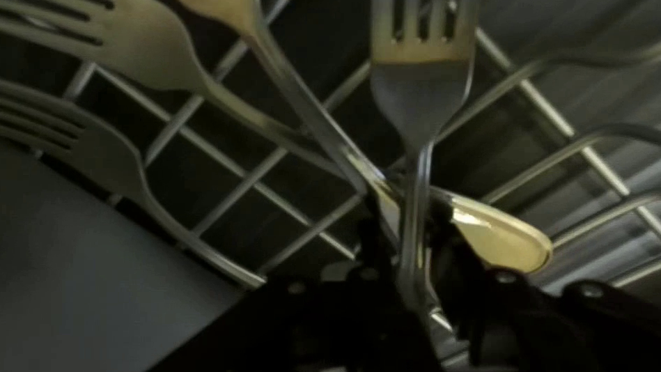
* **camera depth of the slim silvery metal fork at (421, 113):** 5 inches
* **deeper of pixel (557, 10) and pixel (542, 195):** pixel (542, 195)
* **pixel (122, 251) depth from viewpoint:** 7 inches
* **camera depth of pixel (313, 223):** 8 inches
